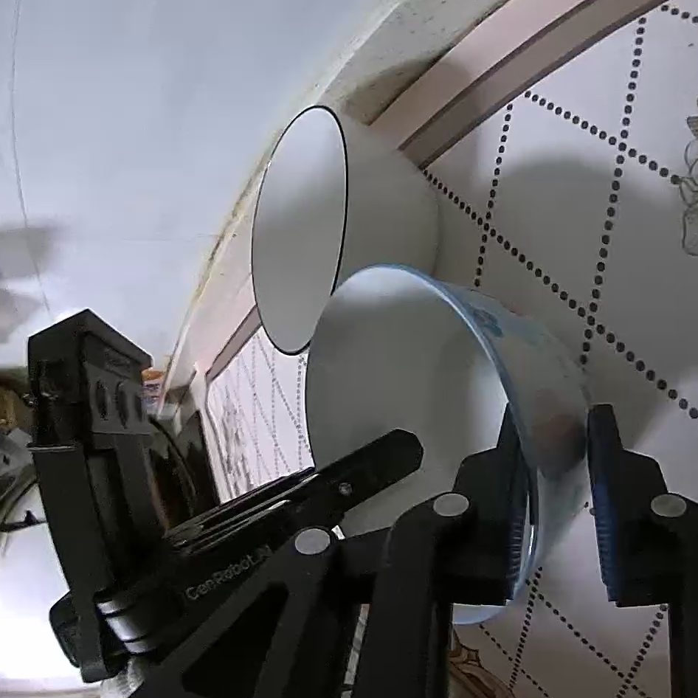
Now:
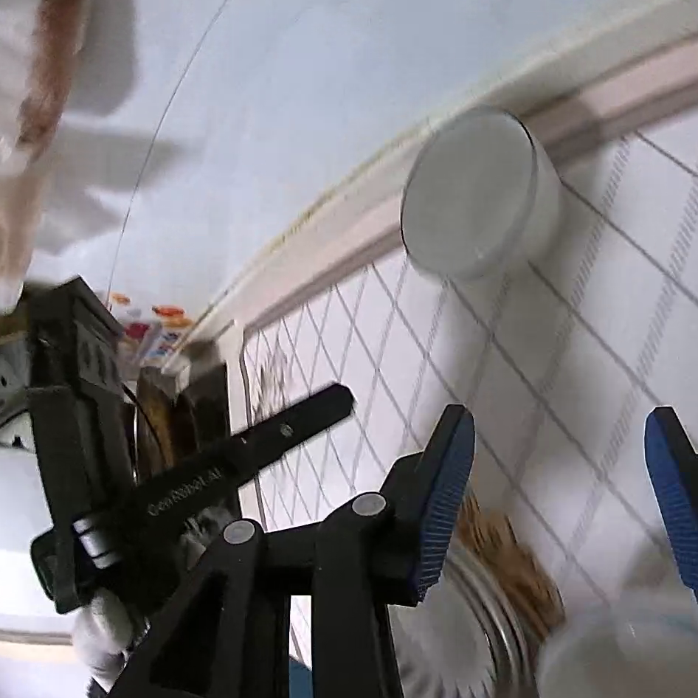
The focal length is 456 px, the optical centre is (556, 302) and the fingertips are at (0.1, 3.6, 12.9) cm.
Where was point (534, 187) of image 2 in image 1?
[351, 212]
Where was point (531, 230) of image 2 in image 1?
[371, 262]
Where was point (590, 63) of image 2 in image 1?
[452, 8]
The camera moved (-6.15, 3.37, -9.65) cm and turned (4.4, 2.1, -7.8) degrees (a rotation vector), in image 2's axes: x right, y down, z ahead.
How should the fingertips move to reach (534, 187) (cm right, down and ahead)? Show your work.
In image 1: (351, 212)
Lens distortion: noticeable, but triangulation still works here
Corrected for the turn = (351, 212) rotated by (-4.4, -2.1, 7.8) degrees = (346, 219)
Shift in x = 346 - 534 = -188 px
Pixels from centre = 346 - 556 = -210 px
Depth = (focal length * move right - pixels from centre * move ahead) / shift = (456 * (-6.15) - (-210) * (-9.65)) / (-188) = (-2804.4 - 2026.5) / (-188) = -4830.9 / (-188) = 25.7 cm
Right of the camera = (x - centre x) * depth / focal length = (534 - 556) * 25.7 / 456 = -1.2 cm
Down from the camera = (y - centre y) * depth / focal length = (187 - 302) * 25.7 / 456 = -6.5 cm
From the fingertips = (right, down, depth) - fingertips = (-1.2, -6.5, 25.7) - (0.1, 3.6, 12.9) = (-1.3, -10.1, 12.8) cm
Is that point where the fingertips would close? no
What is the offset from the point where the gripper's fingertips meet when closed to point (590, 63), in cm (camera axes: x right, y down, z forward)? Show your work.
In image 1: (452, 8)
Lens distortion: too large to triangulate
Estimated depth ~ 28.6 cm
Right of the camera ~ 2.4 cm
Down from the camera ~ -16.6 cm
From the fingertips = (right, down, depth) - fingertips = (2.4, -16.6, 28.6) - (0.1, 3.6, 12.9) = (2.3, -20.2, 15.7) cm
Is that point where the fingertips would close? no
